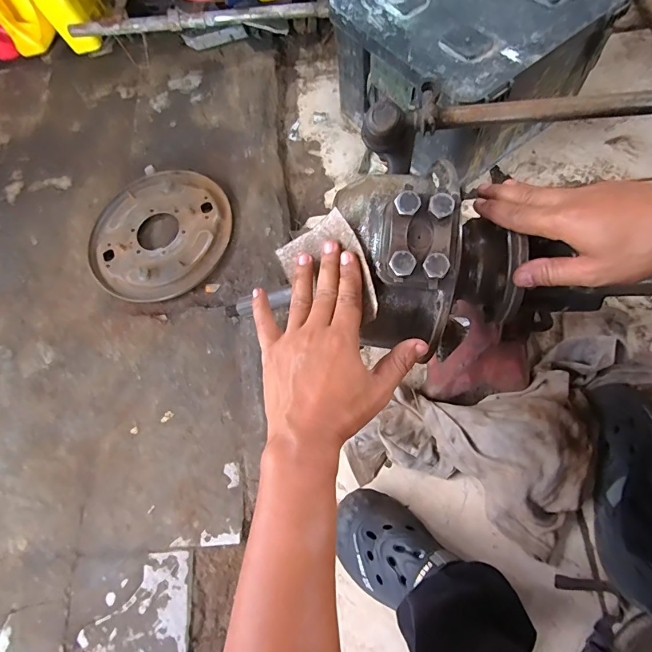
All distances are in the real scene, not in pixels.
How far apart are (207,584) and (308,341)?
488 millimetres

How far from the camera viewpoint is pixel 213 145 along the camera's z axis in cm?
85.9

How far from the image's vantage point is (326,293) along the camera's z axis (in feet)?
1.047

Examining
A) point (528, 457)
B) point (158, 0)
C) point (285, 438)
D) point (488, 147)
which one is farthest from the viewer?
point (158, 0)

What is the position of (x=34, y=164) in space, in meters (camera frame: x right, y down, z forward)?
(-0.663, -0.367, 0.885)

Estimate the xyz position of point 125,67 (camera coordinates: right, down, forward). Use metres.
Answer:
(-0.495, -0.639, 0.962)

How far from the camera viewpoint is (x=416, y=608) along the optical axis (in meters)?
0.363

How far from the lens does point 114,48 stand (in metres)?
0.979

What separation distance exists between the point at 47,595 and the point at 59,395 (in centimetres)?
30.7

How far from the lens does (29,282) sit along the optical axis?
782 mm

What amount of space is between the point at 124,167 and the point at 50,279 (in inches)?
11.72

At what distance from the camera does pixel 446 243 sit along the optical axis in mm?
297

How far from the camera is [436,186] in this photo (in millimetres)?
339

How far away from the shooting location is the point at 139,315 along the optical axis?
0.735 meters

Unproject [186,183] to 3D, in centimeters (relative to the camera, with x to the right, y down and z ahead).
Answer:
(-29.0, -29.7, 81.2)

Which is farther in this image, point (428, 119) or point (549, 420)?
point (549, 420)

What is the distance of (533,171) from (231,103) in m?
0.666

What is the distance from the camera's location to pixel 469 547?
55.7 centimetres

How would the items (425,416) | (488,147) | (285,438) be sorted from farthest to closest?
(488,147)
(425,416)
(285,438)

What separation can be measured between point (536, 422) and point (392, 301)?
0.315m

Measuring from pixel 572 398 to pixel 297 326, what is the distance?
1.612 feet

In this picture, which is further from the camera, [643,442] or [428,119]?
[643,442]

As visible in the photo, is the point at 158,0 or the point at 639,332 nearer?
the point at 639,332
